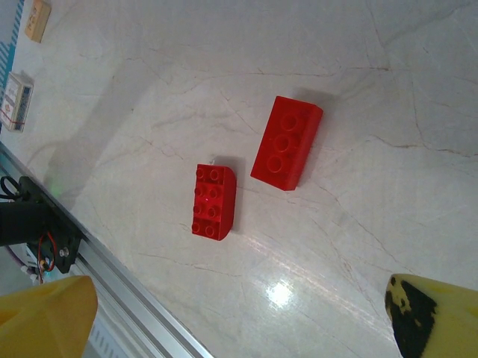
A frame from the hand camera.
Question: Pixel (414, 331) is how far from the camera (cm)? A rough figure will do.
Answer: 8 cm from the camera.

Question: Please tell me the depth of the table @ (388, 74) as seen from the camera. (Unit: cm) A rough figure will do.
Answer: It's 20 cm away.

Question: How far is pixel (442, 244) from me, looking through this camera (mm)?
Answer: 178 mm, roughly.

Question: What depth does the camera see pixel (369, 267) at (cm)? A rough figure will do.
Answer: Maybe 20 cm.

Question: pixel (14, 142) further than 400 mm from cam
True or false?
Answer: True

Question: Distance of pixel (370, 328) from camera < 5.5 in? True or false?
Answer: False

